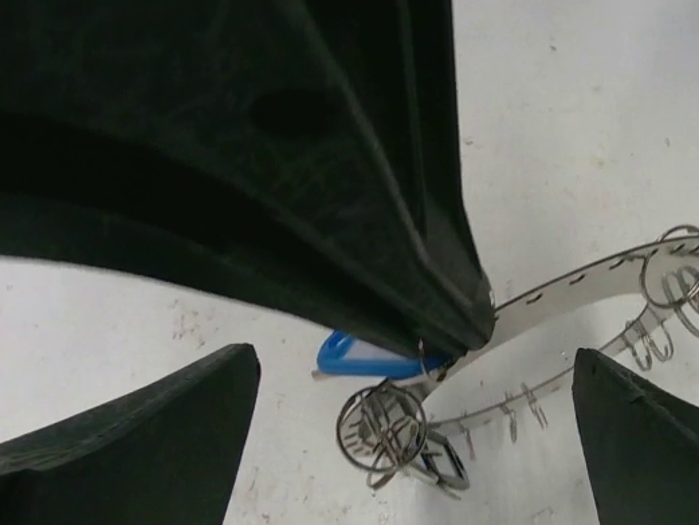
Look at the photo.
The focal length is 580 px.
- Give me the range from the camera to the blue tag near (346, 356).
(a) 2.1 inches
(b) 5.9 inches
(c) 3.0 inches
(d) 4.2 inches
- b
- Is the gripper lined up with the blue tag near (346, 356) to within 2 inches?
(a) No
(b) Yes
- b
